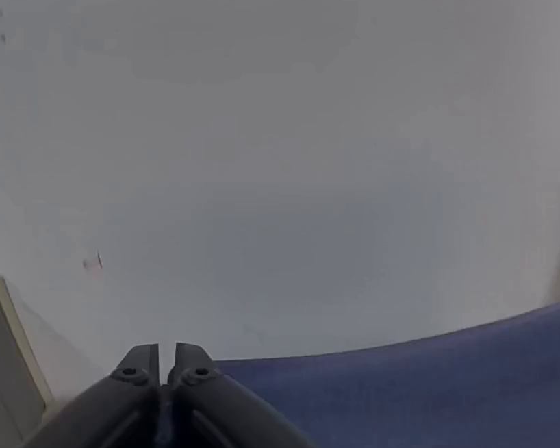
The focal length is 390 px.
what is distance of the point at (x=146, y=215) to the camera
In centimetres, please.
It's about 76.0 centimeters away.
Please determine how far apart the point at (x=437, y=116) and the point at (x=266, y=74) are. In centimetres, please.
Around 36.2 centimeters, point to point.
I'd like the distance from the camera to the point at (x=266, y=74). In centimetres, please.
69.9 centimeters from the camera.
